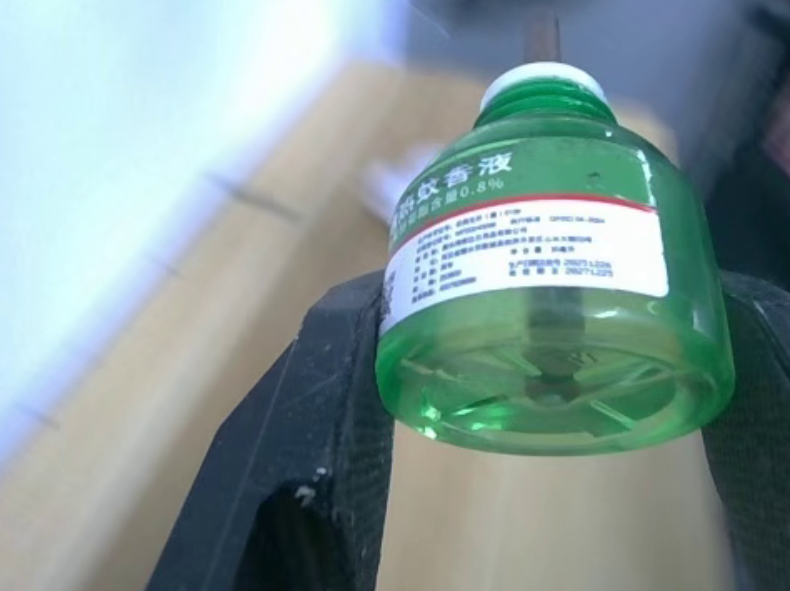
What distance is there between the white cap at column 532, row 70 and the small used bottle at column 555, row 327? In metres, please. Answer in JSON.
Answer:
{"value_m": 0.047}
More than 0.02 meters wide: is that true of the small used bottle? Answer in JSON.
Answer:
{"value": true}
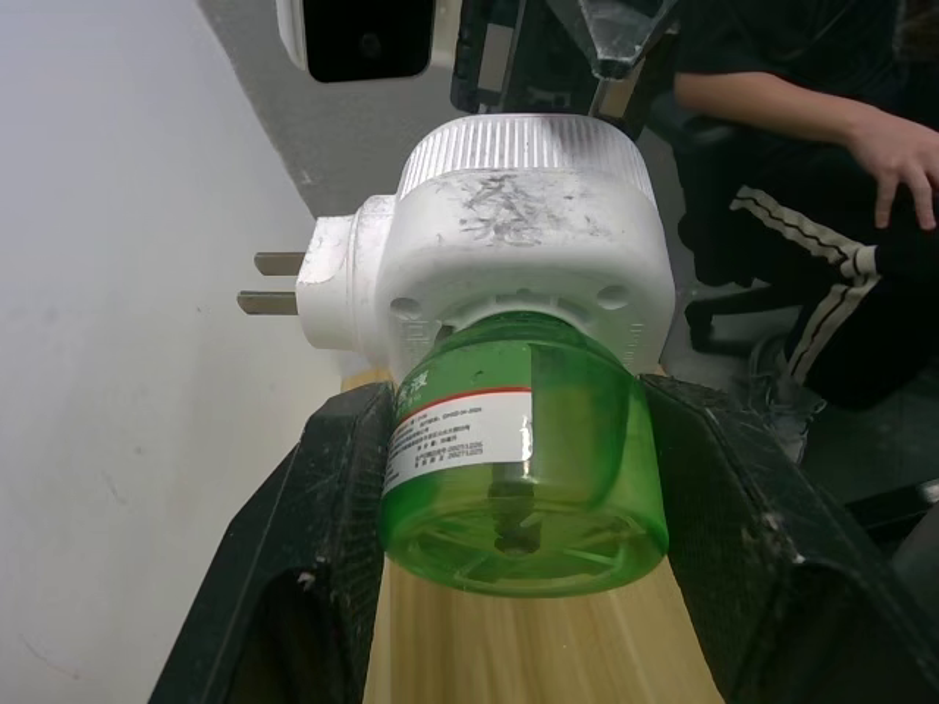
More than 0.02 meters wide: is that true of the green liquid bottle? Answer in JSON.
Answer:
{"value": true}
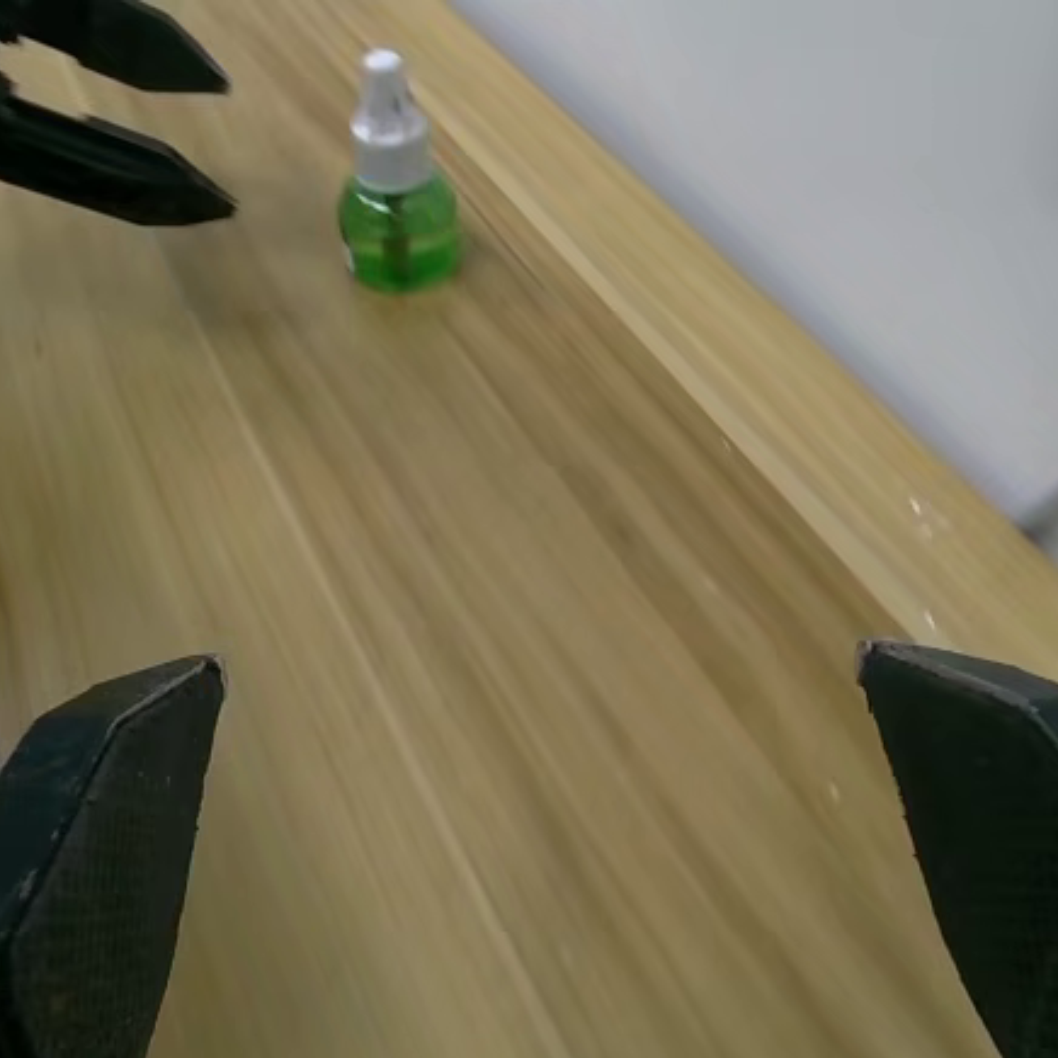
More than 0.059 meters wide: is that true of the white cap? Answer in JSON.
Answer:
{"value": false}
